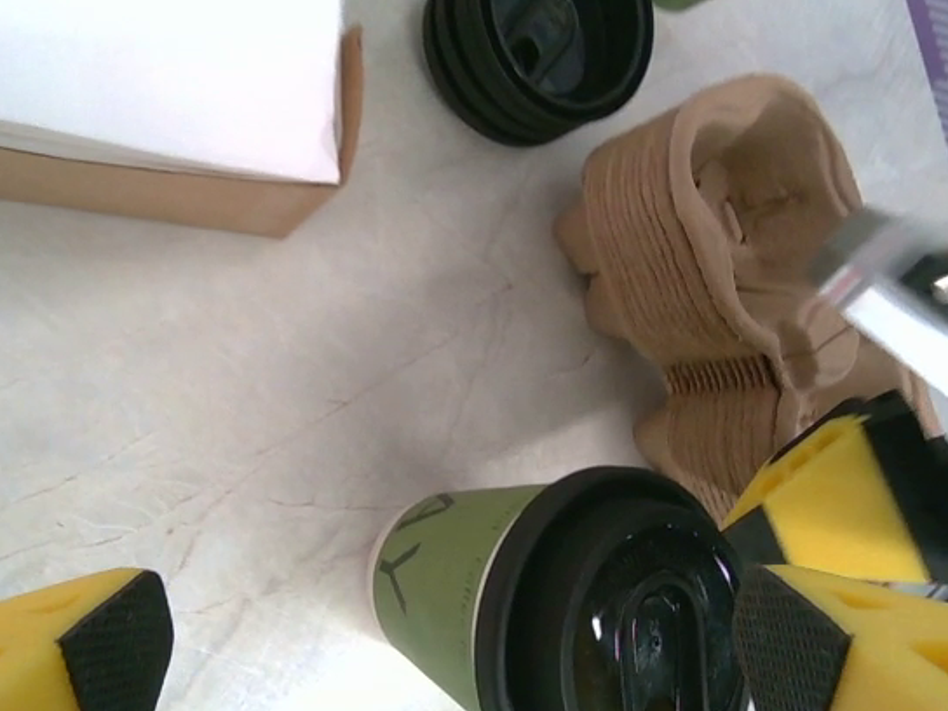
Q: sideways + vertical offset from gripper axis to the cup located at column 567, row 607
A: For the TCP to aim directly at the cup located at column 567, row 607, the required in-plane correction is 2.7 cm to the right and 5.0 cm down.
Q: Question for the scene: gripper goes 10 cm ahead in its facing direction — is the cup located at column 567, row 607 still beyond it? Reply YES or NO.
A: NO
